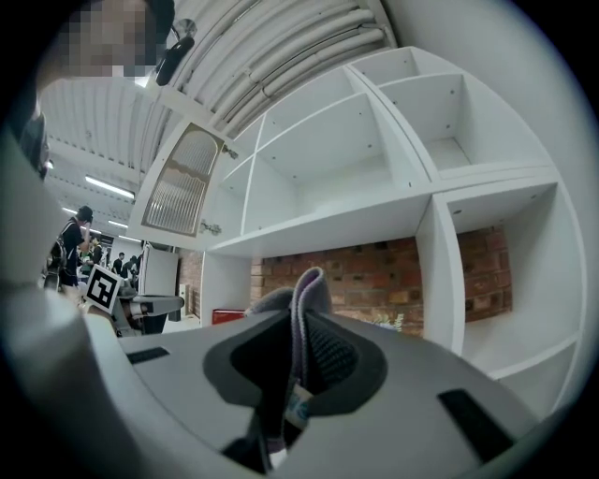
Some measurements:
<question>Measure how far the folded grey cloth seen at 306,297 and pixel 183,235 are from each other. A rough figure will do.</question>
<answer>56 cm</answer>
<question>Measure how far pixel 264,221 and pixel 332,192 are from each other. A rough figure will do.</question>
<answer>28 cm</answer>
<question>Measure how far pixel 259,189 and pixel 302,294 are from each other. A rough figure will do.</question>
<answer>41 cm</answer>
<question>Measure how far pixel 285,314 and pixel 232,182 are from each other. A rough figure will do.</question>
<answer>66 cm</answer>
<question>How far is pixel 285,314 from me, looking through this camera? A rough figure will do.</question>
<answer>10 cm</answer>
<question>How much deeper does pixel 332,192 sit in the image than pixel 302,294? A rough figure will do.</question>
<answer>41 cm</answer>
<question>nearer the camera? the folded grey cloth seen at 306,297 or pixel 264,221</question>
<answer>the folded grey cloth seen at 306,297</answer>
